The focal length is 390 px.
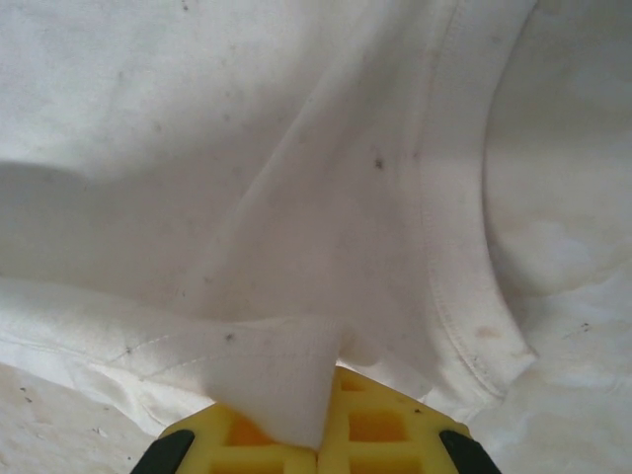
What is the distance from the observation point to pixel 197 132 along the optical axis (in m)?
0.155

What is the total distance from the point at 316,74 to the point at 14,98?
5.39 inches

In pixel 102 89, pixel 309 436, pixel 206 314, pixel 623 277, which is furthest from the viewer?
pixel 206 314

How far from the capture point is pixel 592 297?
0.466 feet

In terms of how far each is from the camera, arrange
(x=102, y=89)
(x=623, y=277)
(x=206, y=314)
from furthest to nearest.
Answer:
(x=206, y=314) > (x=102, y=89) > (x=623, y=277)

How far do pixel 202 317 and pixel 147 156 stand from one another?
78 mm

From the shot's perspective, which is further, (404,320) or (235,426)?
(404,320)

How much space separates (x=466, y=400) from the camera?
0.533 ft

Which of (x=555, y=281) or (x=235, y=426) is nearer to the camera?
(x=235, y=426)

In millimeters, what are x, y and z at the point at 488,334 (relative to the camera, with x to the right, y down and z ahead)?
(67, 36, 150)

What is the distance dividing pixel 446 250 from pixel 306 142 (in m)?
0.067

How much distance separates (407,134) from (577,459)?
16.0cm

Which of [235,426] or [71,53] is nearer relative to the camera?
[235,426]

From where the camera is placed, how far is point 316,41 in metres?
0.133

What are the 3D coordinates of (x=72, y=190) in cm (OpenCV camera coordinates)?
(-11.4, -2.4, 18.0)

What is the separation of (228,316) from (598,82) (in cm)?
16.6

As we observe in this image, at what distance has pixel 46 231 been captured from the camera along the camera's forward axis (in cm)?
19.2

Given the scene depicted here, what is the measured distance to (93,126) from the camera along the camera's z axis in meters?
0.165

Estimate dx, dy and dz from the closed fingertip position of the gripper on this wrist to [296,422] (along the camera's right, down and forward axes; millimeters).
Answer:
(-4, -4, -27)

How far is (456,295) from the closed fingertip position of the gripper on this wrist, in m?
0.080

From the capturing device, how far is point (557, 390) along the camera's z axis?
159mm

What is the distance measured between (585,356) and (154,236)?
0.617 feet

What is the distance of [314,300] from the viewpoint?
0.168 meters

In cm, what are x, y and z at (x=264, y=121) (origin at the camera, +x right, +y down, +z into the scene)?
(-2.0, -4.5, 14.7)

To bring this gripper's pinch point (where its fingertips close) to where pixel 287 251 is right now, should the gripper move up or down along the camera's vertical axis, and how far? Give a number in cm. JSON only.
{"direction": "up", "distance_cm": 3.1}

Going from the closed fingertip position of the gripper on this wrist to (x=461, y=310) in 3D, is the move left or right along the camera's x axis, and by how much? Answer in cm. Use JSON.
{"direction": "right", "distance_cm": 5.6}

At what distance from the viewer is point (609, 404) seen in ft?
0.510
